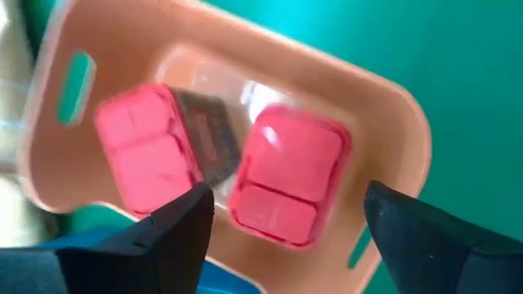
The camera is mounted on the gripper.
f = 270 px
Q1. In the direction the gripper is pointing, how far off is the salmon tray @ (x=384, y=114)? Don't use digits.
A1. five centimetres

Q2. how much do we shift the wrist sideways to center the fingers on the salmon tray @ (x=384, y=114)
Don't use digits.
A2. six centimetres right

